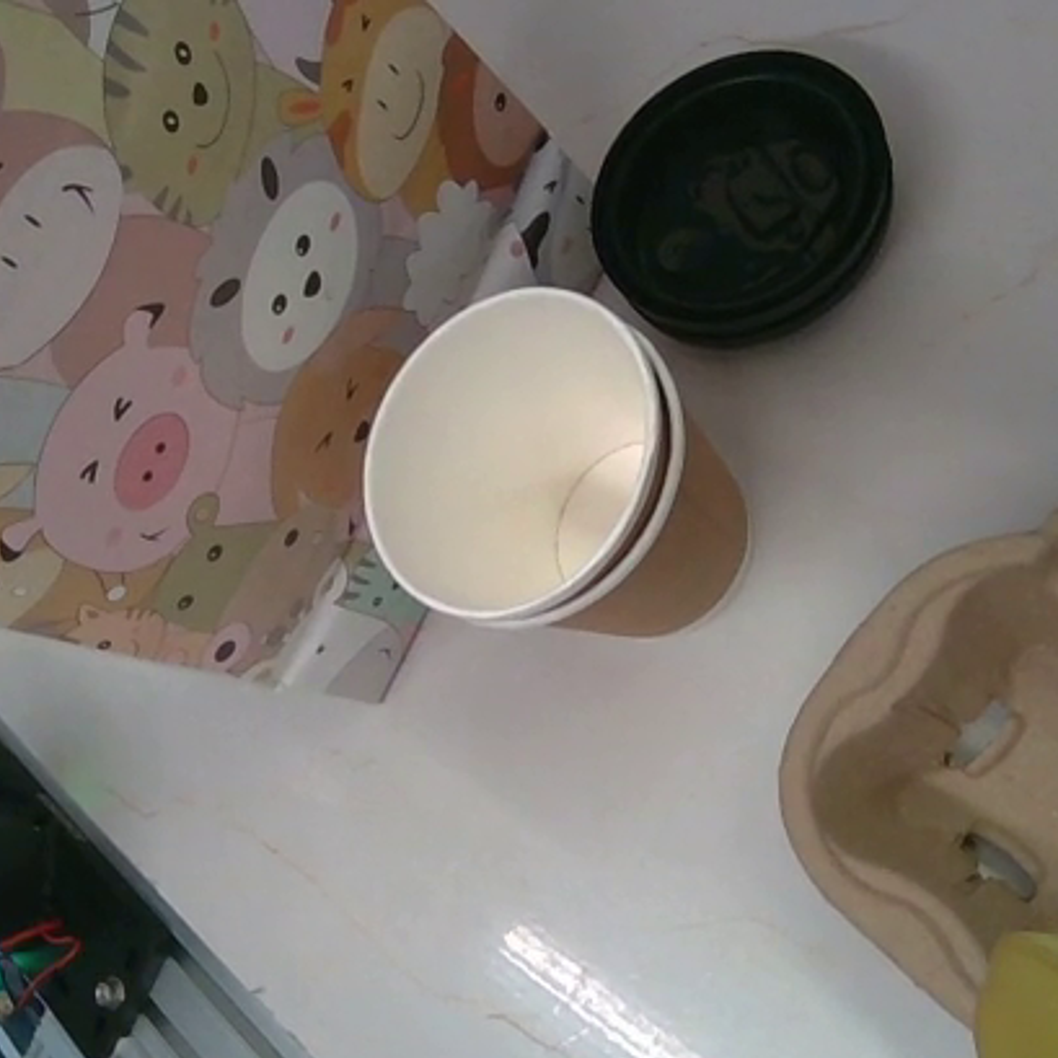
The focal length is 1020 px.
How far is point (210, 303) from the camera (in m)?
0.25
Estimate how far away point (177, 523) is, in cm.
27.6
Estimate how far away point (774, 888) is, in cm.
30.1
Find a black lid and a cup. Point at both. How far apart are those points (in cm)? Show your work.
Black lid: pixel (746, 187), depth ≈ 32.7 cm
Cup: pixel (547, 490), depth ≈ 33.6 cm
Gap in the image plane ≈ 11.6 cm
Depth gap = 33.6 - 32.7 = 0.9 cm
Straight-line distance = sqrt(gap in the image plane^2 + depth gap^2) = sqrt(11.6^2 + 0.9^2) = 11.6 cm
